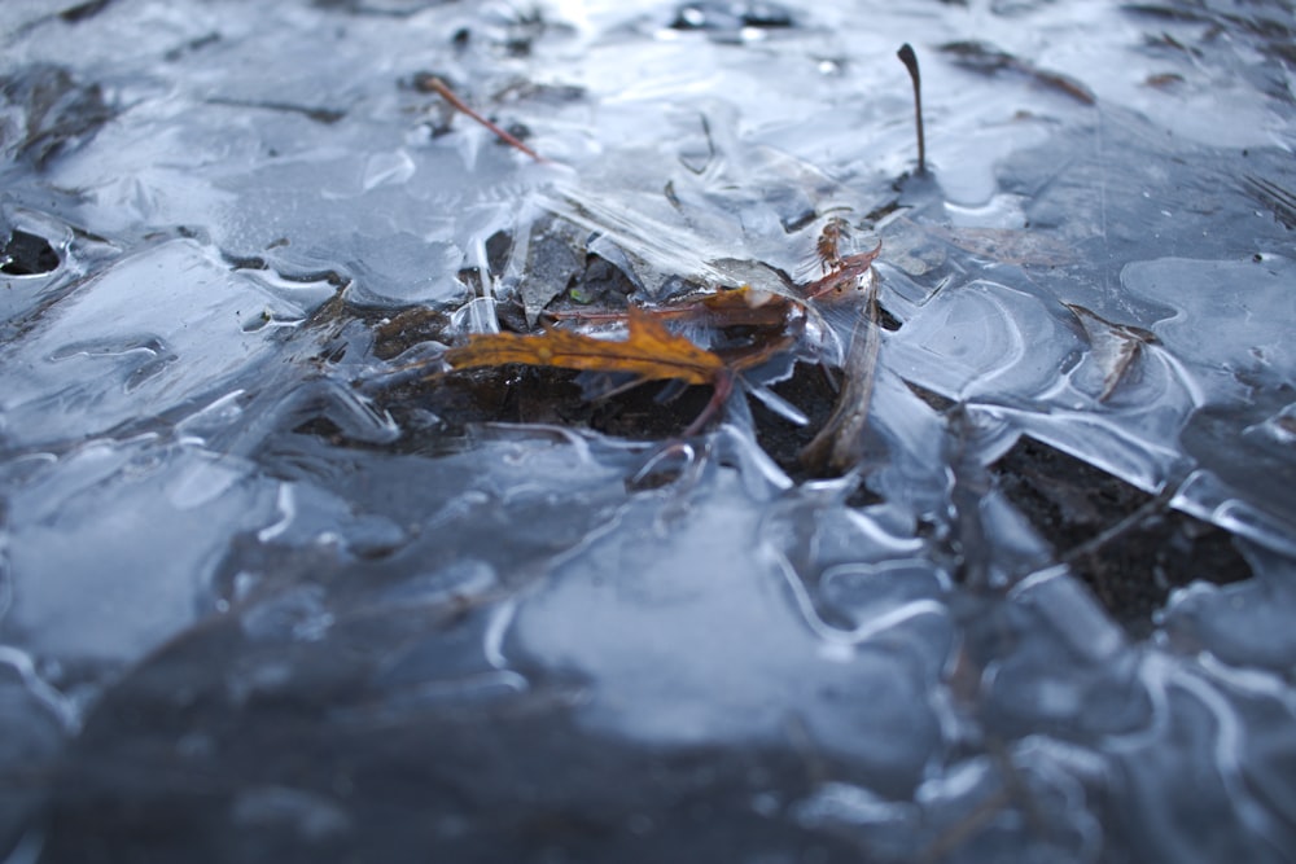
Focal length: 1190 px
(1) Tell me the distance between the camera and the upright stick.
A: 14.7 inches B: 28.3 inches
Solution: A
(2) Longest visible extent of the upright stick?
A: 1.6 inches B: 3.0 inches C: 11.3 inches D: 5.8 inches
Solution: A
